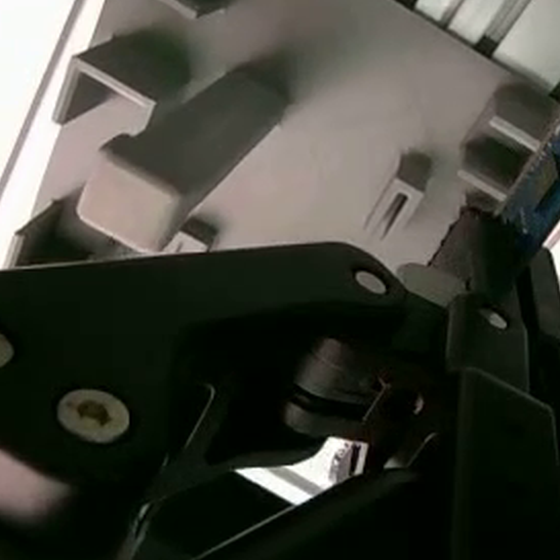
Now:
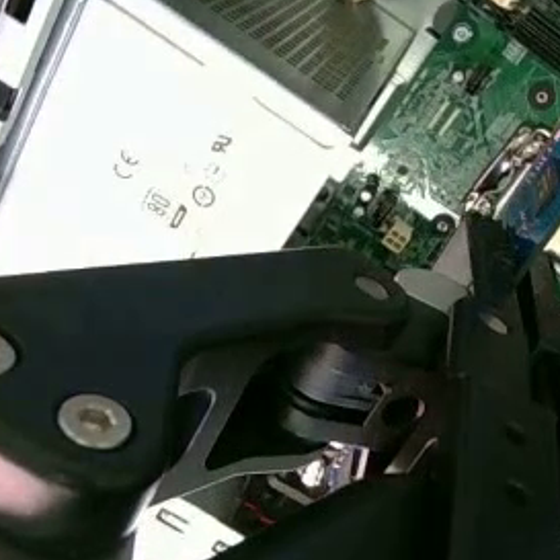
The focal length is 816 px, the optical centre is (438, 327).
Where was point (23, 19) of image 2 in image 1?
out of view
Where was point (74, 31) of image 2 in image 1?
out of view
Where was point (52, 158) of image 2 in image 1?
out of view
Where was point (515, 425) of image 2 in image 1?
on the gripper
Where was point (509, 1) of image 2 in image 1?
out of view
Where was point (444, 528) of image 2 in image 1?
on the gripper
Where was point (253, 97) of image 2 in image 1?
out of view
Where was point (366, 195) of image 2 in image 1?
out of view
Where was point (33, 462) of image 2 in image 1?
on the gripper
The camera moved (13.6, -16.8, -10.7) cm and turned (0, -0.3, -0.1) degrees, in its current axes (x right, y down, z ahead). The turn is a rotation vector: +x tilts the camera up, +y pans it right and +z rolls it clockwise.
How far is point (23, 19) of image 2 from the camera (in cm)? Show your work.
Match in image 1: out of view, so can't triangulate
Depth by eye ≈ 20.3 cm
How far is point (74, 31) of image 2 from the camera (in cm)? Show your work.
Match in image 1: out of view, so can't triangulate
Depth by eye ≈ 21.2 cm
